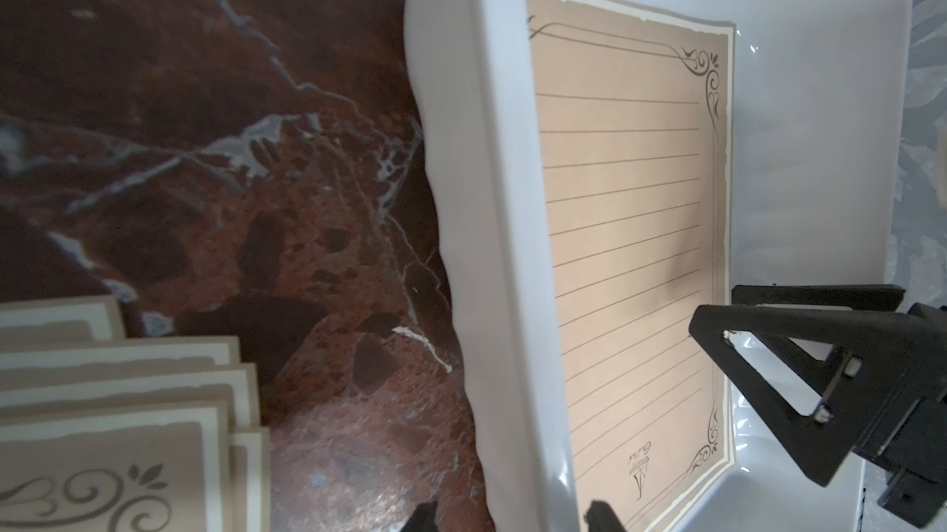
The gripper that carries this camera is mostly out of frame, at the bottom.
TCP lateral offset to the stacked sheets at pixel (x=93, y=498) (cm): 10 left
